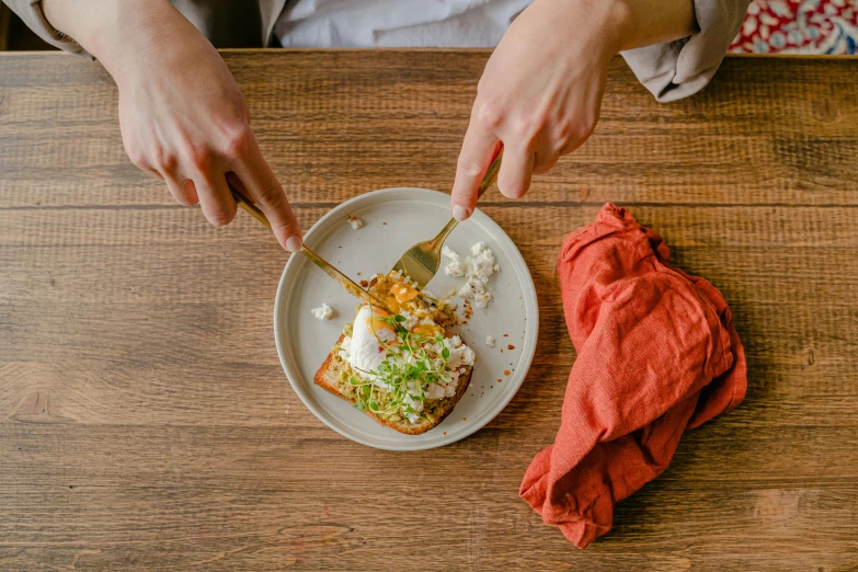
Input: Is it more than 200 centimeters from the camera to the spot at pixel 832,84?
Output: No.
Input: Estimate the camera's range to the slice of toast at 342,390. (in centimetres)
Output: Depth: 62.7 centimeters.
Input: Q: distance between the gold knife at 315,258 and the red cloth napkin at 628,372? (in centimetres)
Output: About 25.9 centimeters, straight-line.
Input: Find the real distance, not the image one, between the slice of toast at 342,390 and the white ceramic plate at 379,256. (in centimetres)
Output: Around 12.0 centimeters.
Input: Checking: how far is the white ceramic plate at 379,256 from my camera right now? (in centimetres)
Output: The camera is 66.8 centimeters from the white ceramic plate at 379,256.
